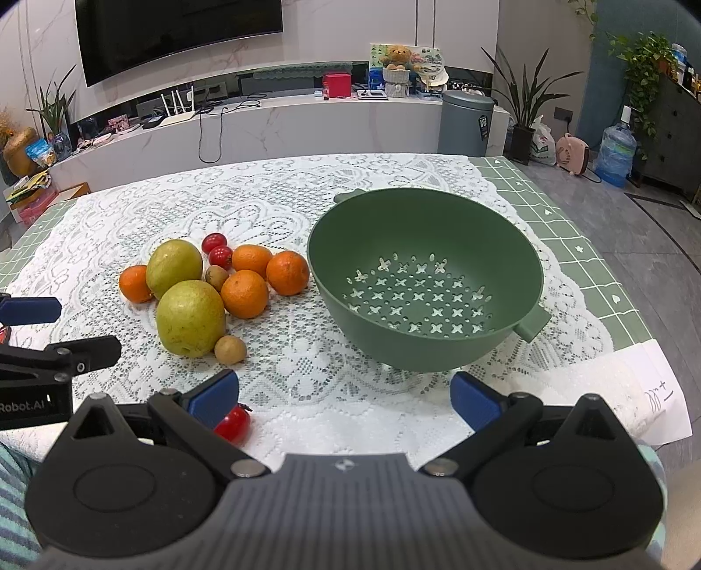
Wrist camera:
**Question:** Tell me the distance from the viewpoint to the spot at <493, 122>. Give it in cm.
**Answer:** 147.0 cm.

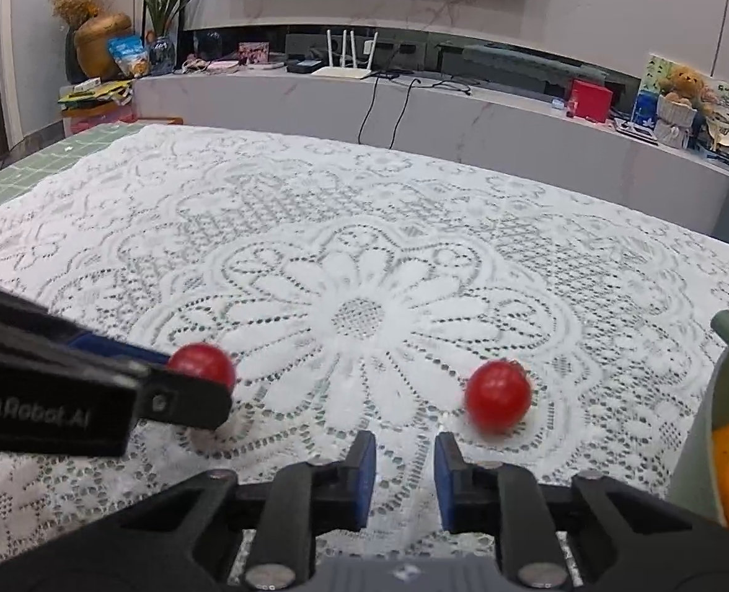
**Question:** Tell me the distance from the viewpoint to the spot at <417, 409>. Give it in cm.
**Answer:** 20.7 cm.

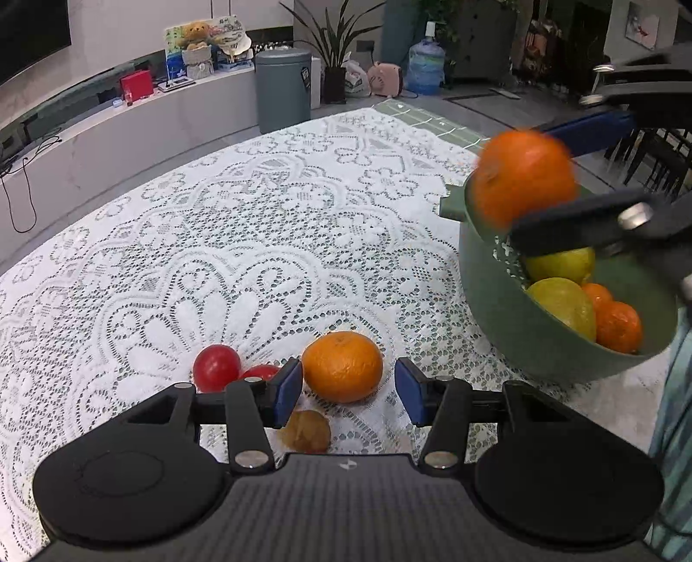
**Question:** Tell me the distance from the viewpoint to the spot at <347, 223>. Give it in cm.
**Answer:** 29.7 cm.

